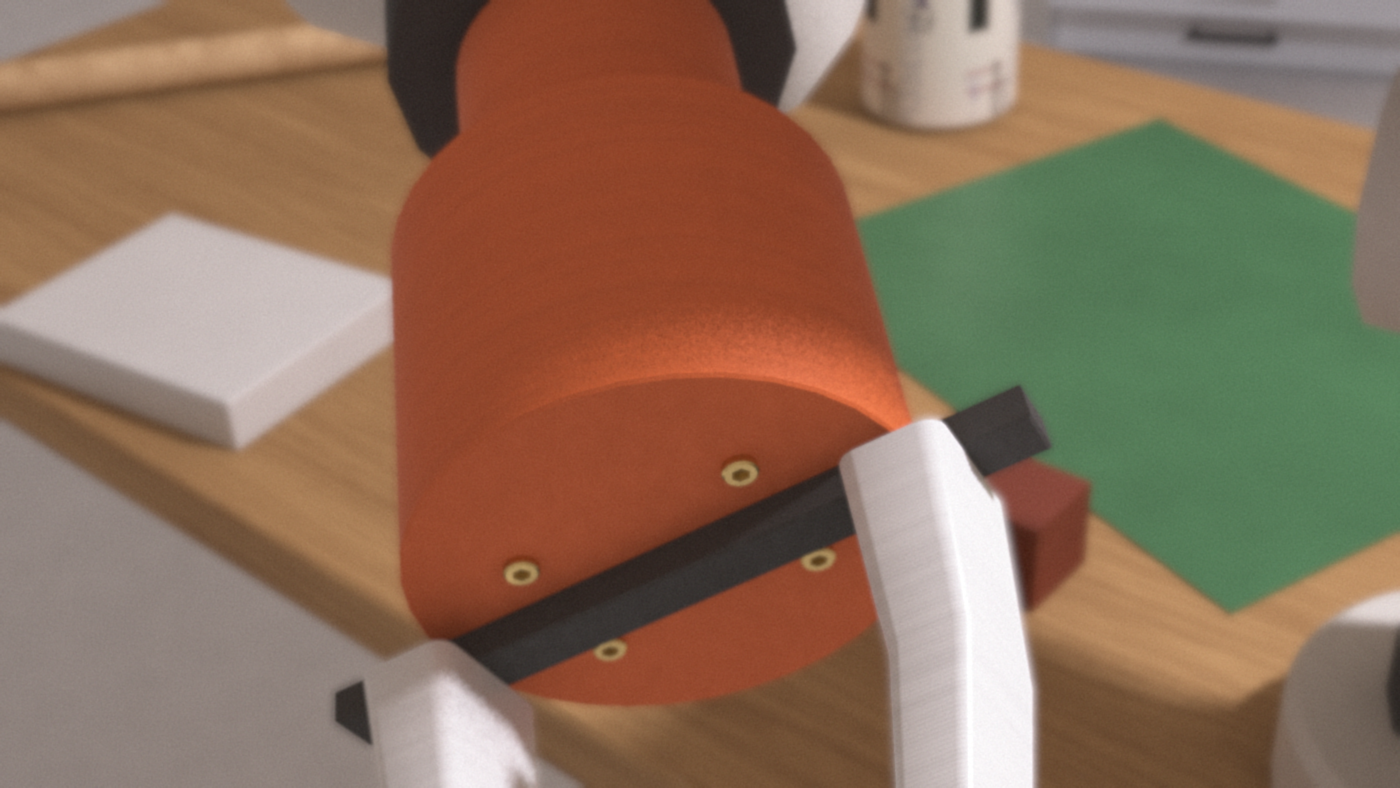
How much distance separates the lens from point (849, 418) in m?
0.234

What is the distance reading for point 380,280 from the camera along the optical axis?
74.7cm

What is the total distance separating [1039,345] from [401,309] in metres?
0.487

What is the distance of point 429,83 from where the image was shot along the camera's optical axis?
0.323 meters

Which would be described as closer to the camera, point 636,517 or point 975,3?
point 636,517

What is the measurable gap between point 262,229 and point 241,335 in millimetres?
137

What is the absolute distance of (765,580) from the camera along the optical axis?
0.257m

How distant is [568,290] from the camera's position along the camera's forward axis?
0.236 metres

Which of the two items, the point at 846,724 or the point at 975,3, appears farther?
the point at 975,3

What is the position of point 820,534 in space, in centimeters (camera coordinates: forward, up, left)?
(24.1, -1.9, -1.6)

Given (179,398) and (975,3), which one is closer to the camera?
(179,398)

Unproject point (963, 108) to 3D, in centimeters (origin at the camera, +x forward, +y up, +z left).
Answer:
(87.6, 13.8, -12.7)

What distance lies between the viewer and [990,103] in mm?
881

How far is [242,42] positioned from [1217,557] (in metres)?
0.609

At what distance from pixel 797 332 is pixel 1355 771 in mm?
303

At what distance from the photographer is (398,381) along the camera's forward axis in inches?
10.17

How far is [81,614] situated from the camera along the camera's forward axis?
1725 millimetres
